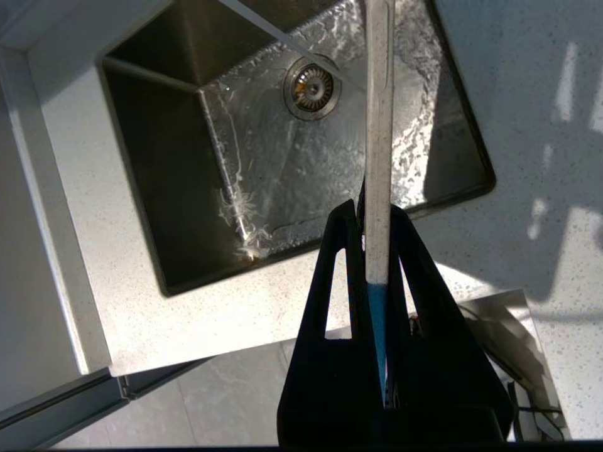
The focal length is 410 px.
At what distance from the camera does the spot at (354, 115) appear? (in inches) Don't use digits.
Twenty-nine inches

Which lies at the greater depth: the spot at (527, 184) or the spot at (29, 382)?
The spot at (29, 382)

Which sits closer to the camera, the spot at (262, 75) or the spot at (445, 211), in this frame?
The spot at (445, 211)

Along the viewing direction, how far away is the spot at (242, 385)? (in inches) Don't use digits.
Sixty-three inches

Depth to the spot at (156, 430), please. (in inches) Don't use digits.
Seventy-two inches

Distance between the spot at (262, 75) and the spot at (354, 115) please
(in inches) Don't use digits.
Nine inches

